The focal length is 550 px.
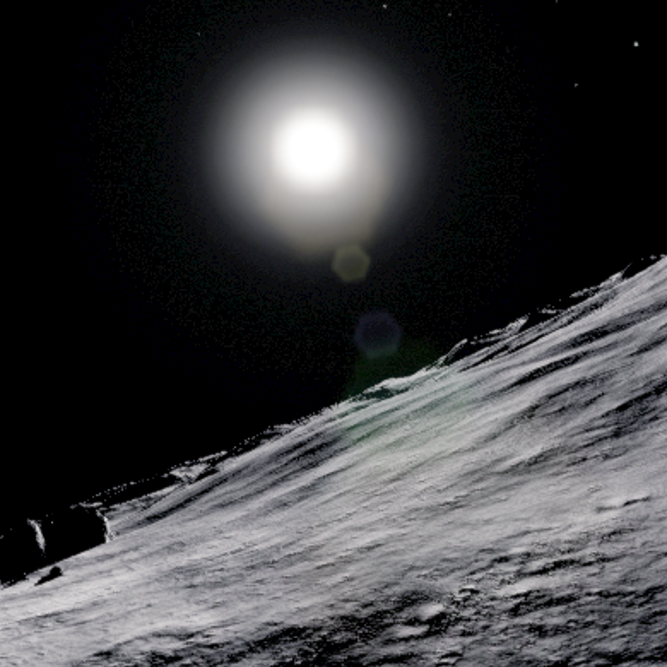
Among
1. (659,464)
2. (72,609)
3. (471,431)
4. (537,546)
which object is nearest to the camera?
(537,546)

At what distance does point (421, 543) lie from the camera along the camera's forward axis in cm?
2866

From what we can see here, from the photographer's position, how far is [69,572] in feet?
227

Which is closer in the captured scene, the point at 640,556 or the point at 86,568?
the point at 640,556

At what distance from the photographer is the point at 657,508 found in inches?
815

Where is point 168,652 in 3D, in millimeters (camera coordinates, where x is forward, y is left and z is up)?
(27157, 7571, -14820)

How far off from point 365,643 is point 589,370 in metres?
44.8

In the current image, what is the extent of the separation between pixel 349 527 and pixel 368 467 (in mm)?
23926

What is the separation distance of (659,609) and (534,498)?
12885 millimetres

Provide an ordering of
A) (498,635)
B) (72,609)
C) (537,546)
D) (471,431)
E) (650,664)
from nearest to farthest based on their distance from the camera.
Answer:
(650,664)
(498,635)
(537,546)
(72,609)
(471,431)

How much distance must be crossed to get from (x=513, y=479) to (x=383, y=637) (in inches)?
583

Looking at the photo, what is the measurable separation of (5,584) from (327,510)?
48965 mm

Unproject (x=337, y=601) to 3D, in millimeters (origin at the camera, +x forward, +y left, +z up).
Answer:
(25906, -308, -12151)

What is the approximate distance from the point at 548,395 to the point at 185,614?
121 ft

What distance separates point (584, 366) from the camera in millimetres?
60487

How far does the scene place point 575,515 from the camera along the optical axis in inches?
933

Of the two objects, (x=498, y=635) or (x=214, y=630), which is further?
(x=214, y=630)

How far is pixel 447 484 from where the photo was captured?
37799 mm

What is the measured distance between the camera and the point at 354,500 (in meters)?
46.5

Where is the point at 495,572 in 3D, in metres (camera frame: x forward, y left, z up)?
(22.00, -6.46, -9.39)

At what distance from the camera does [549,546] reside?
21946 millimetres

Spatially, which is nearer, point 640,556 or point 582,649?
point 582,649

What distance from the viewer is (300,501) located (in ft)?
193
